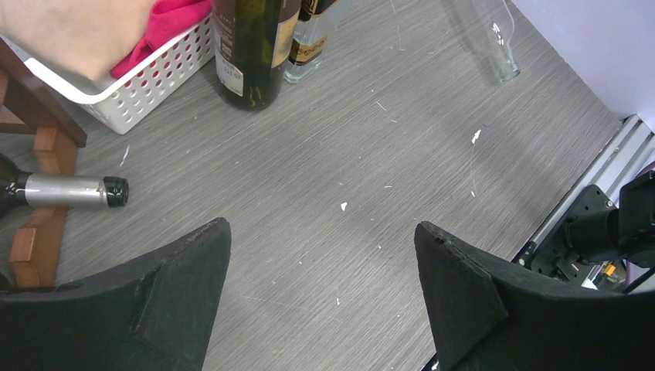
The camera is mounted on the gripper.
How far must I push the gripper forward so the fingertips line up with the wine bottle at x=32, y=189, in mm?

92

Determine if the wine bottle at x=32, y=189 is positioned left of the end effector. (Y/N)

Y

